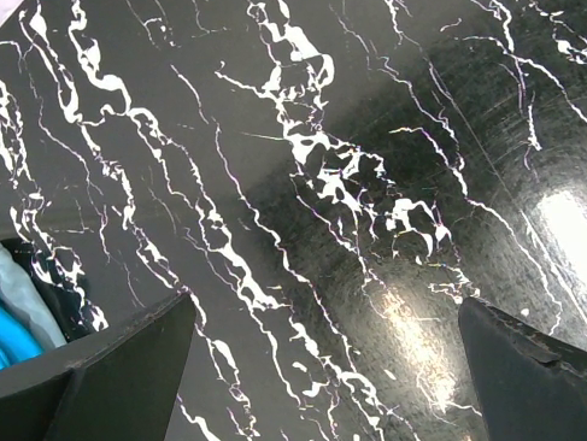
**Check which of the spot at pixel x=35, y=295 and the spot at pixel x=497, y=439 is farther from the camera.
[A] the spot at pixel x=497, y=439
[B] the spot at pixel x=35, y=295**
[B] the spot at pixel x=35, y=295

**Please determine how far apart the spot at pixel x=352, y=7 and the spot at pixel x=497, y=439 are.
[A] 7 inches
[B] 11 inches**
[B] 11 inches

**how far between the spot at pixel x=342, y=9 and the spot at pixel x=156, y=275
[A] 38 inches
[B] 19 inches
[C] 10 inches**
[C] 10 inches

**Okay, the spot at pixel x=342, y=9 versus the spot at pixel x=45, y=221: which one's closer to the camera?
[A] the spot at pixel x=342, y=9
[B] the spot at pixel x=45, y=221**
[A] the spot at pixel x=342, y=9

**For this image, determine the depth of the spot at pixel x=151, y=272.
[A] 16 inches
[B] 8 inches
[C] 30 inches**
[A] 16 inches

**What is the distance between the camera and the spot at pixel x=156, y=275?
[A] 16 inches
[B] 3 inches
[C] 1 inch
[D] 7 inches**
[A] 16 inches

